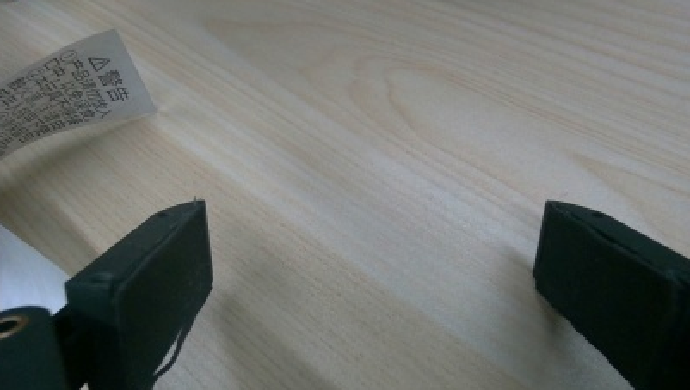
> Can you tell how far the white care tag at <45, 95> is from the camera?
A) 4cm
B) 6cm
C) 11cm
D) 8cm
C
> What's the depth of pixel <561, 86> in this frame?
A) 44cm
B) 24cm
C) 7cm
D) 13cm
D
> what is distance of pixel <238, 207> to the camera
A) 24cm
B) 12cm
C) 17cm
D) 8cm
B
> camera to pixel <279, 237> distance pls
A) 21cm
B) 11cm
B
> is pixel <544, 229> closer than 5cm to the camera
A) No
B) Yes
A
